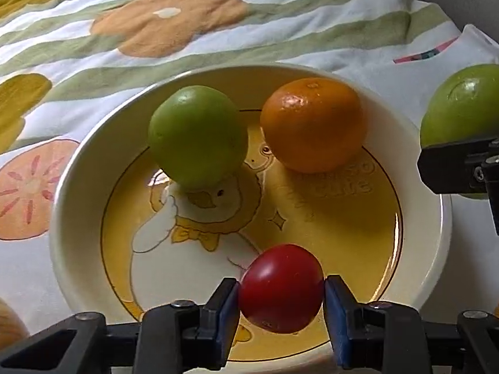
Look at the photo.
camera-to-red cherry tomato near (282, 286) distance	0.14m.
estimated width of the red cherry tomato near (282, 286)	0.03m.
